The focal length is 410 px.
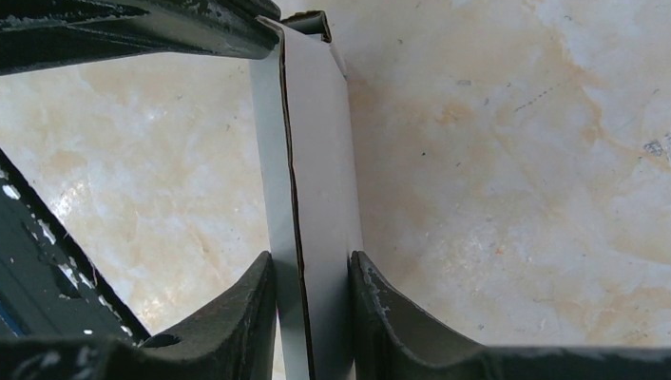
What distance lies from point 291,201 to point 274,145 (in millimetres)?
17

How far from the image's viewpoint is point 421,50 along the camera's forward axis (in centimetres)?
19.1

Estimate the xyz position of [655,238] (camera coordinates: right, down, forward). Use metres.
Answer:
(0.143, 0.022, 0.183)

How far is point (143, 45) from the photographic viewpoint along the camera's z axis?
0.105 meters

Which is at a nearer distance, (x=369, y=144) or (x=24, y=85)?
(x=369, y=144)

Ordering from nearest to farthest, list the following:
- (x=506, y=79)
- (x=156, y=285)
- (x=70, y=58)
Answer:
(x=70, y=58) < (x=506, y=79) < (x=156, y=285)

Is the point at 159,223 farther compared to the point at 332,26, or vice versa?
the point at 159,223

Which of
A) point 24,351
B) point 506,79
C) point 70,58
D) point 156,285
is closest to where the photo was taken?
point 24,351

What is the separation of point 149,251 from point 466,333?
0.578ft

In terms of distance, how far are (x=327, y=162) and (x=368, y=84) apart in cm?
8.8

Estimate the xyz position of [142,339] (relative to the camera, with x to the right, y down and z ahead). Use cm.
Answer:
(-11.5, 8.9, 23.7)

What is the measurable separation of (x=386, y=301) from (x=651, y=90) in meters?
0.162

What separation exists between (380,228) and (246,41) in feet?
0.405

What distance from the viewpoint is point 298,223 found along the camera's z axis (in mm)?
119

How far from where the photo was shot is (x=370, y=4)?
0.192m

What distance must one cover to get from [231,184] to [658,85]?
20.0 centimetres

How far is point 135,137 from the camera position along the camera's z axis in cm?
22.1

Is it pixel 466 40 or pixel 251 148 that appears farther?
pixel 251 148

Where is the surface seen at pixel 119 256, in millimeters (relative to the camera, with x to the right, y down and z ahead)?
(-125, 39, 233)

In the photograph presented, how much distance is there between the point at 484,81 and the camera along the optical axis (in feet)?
0.616

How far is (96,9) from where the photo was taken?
0.083 m

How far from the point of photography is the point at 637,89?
17.8 cm

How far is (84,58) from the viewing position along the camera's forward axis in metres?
0.104
